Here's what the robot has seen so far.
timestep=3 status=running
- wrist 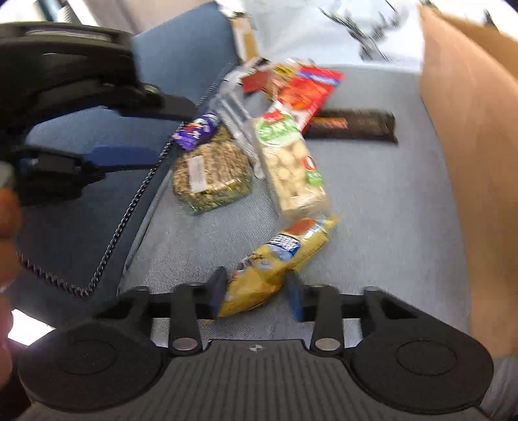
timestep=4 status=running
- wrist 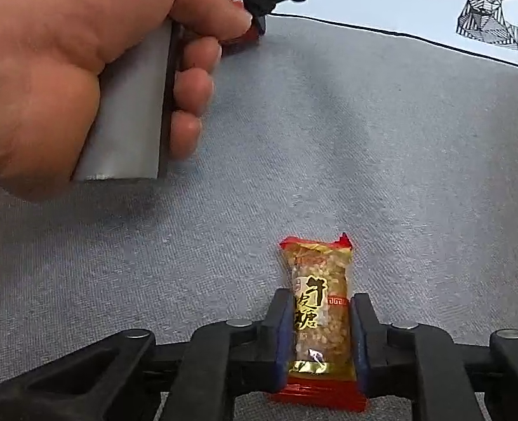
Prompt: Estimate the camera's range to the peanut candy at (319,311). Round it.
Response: The distance between the lens and the peanut candy at (319,311) is 5 in.

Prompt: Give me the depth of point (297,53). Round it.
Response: From the viewpoint of this photo, point (297,53) is 13 in away.

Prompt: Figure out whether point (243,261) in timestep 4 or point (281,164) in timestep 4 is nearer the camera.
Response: Weighing point (281,164) in timestep 4 against point (243,261) in timestep 4 for camera distance, the nearer is point (243,261) in timestep 4.

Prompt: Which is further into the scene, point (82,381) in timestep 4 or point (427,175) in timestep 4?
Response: Measured from the camera, the farther of point (82,381) in timestep 4 and point (427,175) in timestep 4 is point (427,175) in timestep 4.

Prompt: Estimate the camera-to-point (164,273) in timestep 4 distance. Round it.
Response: Point (164,273) in timestep 4 sits 8 in from the camera.

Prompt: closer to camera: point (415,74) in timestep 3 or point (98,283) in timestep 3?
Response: Of point (415,74) in timestep 3 and point (98,283) in timestep 3, the one in front from the camera's view is point (98,283) in timestep 3.

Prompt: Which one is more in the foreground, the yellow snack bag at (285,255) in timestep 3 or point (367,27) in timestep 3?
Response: Measured from the camera, the closer of the yellow snack bag at (285,255) in timestep 3 and point (367,27) in timestep 3 is the yellow snack bag at (285,255) in timestep 3.

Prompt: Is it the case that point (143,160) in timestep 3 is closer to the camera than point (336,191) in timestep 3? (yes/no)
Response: Yes.

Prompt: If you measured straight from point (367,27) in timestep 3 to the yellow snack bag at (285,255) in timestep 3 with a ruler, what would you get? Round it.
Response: The vector from point (367,27) in timestep 3 to the yellow snack bag at (285,255) in timestep 3 has a length of 20 in.

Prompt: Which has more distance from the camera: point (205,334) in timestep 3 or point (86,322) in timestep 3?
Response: Comparing point (86,322) in timestep 3 with point (205,334) in timestep 3, the object at greater depth is point (205,334) in timestep 3.

